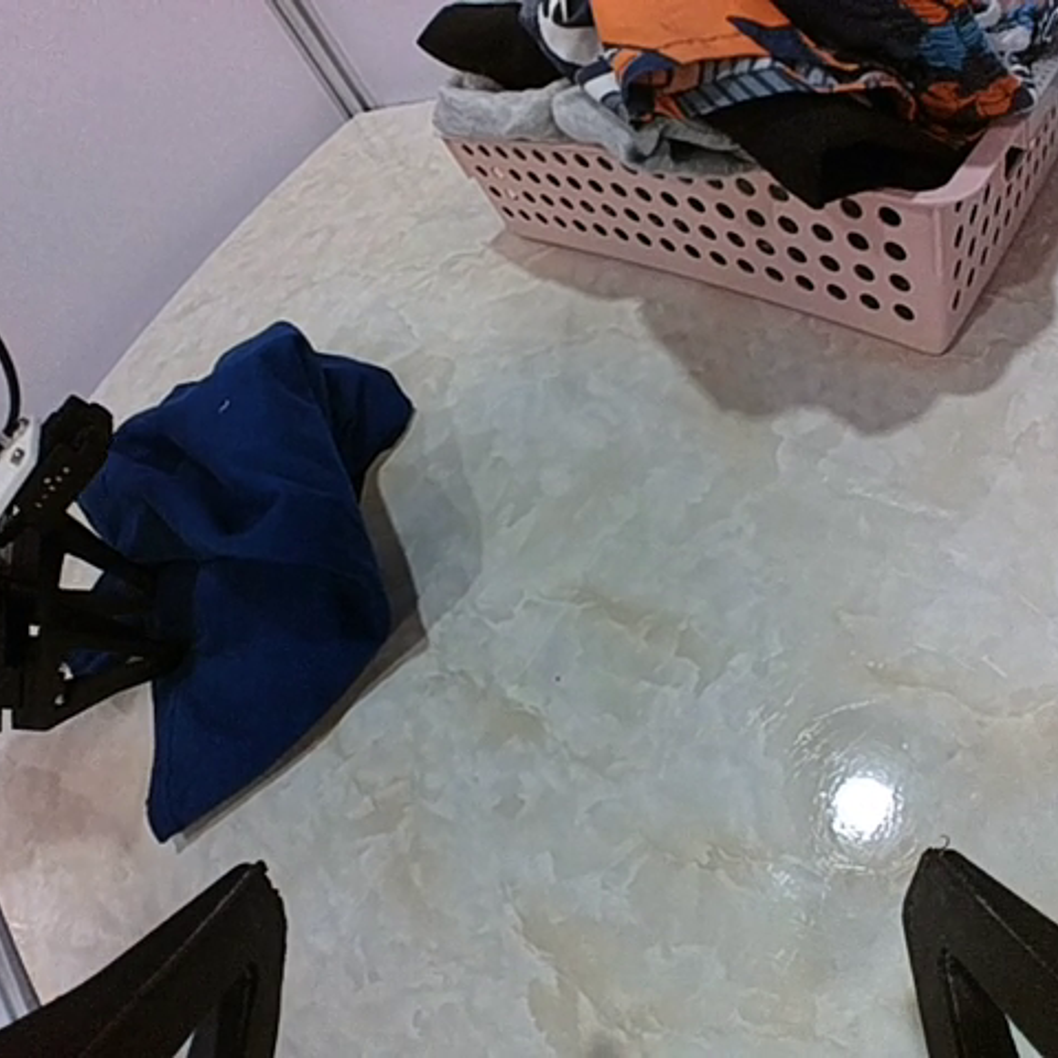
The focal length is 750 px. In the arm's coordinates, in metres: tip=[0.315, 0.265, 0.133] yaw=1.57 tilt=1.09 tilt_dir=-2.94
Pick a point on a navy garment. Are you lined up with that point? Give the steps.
Navy garment: pixel (228, 486)
Spot straight below the gripper: (759, 945)
Offset right in the picture ≈ -0.163 m
Offset up in the picture ≈ 0.157 m
Picture right, in the arm's axes = (cos(yaw), sin(yaw)) = (cos(1.57), sin(1.57)) = (0.001, 1.000)
Picture up, in the arm's axes = (-sin(yaw), cos(yaw)) = (-1.000, 0.001)
Move = offset right × picture right + offset up × picture up = -0.163 × (0.001, 1.000) + 0.157 × (-1.000, 0.001) = (-0.157, -0.163) m
Goal = tip + move = (0.315, 0.265) + (-0.157, -0.163) = (0.158, 0.102) m
Distance to move = √((-0.157)² + (-0.163)²) = 0.226 m
Lined up (within 0.02 m)? 0.226 ≥ 0.02, so no
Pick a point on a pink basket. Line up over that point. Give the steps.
Pink basket: pixel (895, 265)
Spot straight below the gripper: (759, 945)
Offset right in the picture ≈ 0.089 m
Offset up in the picture ≈ 0.200 m
Picture right, in the arm's axes = (cos(yaw), sin(yaw)) = (cos(1.57), sin(1.57)) = (0.001, 1.000)
Picture up, in the arm's axes = (-sin(yaw), cos(yaw)) = (-1.000, 0.001)
Move = offset right × picture right + offset up × picture up = 0.089 × (0.001, 1.000) + 0.200 × (-1.000, 0.001) = (-0.200, 0.089) m
Goal = tip + move = (0.315, 0.265) + (-0.200, 0.089) = (0.115, 0.354) m
Distance to move = √((-0.200)² + 0.089²) = 0.219 m
Lined up already (within 0.02 m)? 0.219 ≥ 0.02, so no
